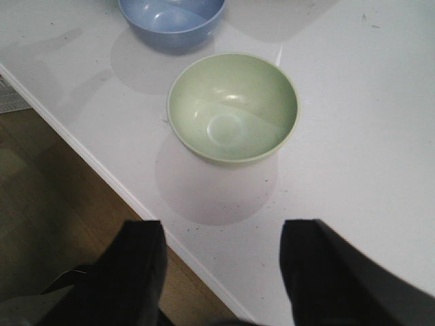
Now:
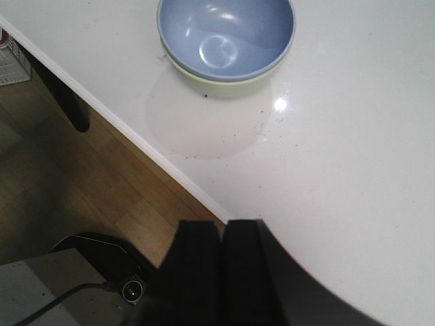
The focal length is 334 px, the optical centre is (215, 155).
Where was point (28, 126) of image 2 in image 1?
[33, 154]
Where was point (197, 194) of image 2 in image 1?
[198, 271]
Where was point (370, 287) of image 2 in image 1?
out of view
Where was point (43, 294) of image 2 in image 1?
out of view
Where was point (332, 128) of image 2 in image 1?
[337, 201]
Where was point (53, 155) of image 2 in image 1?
[57, 184]
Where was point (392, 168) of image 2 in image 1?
[400, 248]
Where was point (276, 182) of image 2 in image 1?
hidden
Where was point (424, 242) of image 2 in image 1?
out of view
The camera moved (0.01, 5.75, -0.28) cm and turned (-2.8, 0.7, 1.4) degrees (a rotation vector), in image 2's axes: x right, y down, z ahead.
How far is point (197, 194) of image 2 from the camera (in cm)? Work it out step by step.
In image 1: (198, 271)
Lens distortion: small
Without the rotation = (198, 271) rotated by (2.8, -0.7, -1.4) degrees = (197, 253)
Parallax in y = 253 - 194 = 59 px
Pixels from centre = 253 - 155 = 98 px
Depth = (focal length × move down - pixels from centre × move ahead) / parallax = (334 × 5.75 - 98 × (-0.28)) / 59 = (1920.5 - (-27.44)) / 59 = 1947.94 / 59 = 33.0 cm
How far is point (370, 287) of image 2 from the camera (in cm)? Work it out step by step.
In image 1: out of view, so can't triangulate
Depth ≈ 29.9 cm
